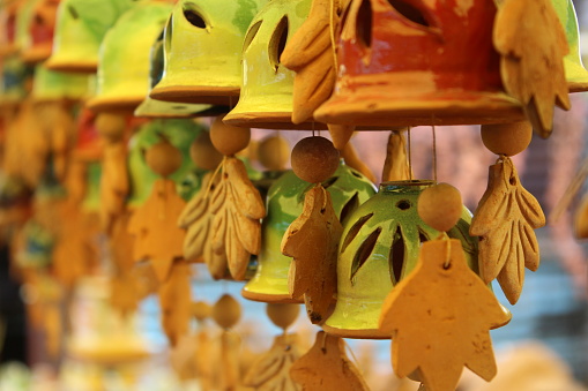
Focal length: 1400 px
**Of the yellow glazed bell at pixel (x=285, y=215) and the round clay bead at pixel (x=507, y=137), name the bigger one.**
The yellow glazed bell.

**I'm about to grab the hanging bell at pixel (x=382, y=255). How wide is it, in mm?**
79mm.

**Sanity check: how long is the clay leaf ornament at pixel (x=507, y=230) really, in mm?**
62mm.

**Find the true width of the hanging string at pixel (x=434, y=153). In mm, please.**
1mm.

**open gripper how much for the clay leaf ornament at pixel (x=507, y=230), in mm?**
32mm.

